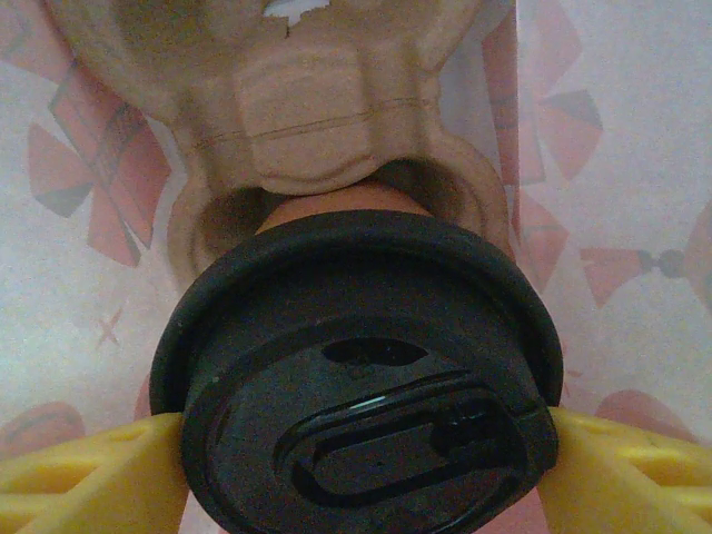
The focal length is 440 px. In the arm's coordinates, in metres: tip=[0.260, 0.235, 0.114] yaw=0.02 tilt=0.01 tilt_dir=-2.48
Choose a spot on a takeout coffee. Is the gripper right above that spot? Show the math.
Takeout coffee: at (356, 377)
Where the gripper would land: (362, 432)
Gap right in the picture ≈ -0.001 m
Gap up in the picture ≈ 0.024 m
Picture right, in the arm's axes = (cos(yaw), sin(yaw)) = (cos(0.02), sin(0.02)) = (1.000, 0.020)
Picture up, in the arm's axes = (-sin(yaw), cos(yaw)) = (-0.020, 1.000)
Move = gap right × picture right + gap up × picture up = -0.001 × (1.000, 0.020) + 0.024 × (-0.020, 1.000) = (-0.001, 0.024) m
Target = tip + move = (0.260, 0.235) + (-0.001, 0.024) = (0.259, 0.259) m
Length of the move = √((-0.001)² + 0.024²) = 0.024 m
Lined up (within 0.02 m)? 0.024 ≥ 0.02, so no
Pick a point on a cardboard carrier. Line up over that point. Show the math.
Cardboard carrier: at (312, 124)
Where the gripper would land: (362, 432)
Gap right in the picture ≈ -0.011 m
Gap up in the picture ≈ 0.059 m
Picture right, in the arm's axes = (cos(yaw), sin(yaw)) = (cos(0.02), sin(0.02)) = (1.000, 0.020)
Picture up, in the arm's axes = (-sin(yaw), cos(yaw)) = (-0.020, 1.000)
Move = gap right × picture right + gap up × picture up = -0.011 × (1.000, 0.020) + 0.059 × (-0.020, 1.000) = (-0.012, 0.059) m
Target = tip + move = (0.260, 0.235) + (-0.012, 0.059) = (0.248, 0.294) m
Length of the move = √((-0.012)² + 0.059²) = 0.060 m
Lined up already (within 0.02 m)? 0.060 ≥ 0.02, so no
